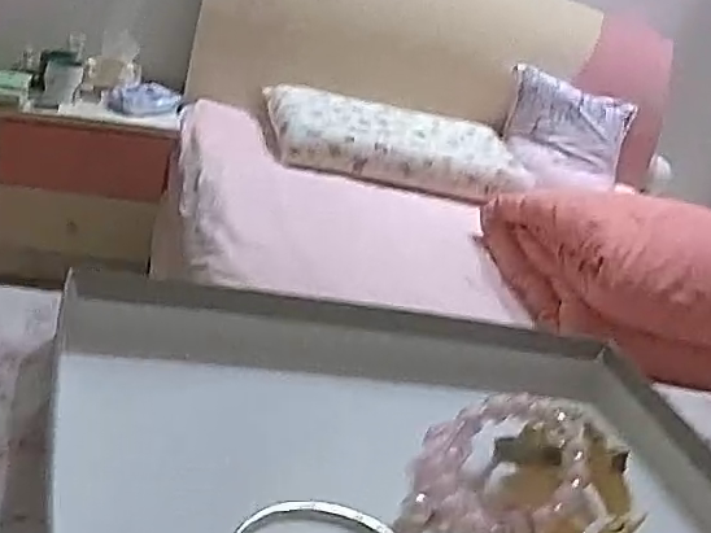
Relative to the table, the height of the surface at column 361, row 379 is 0.0 cm.
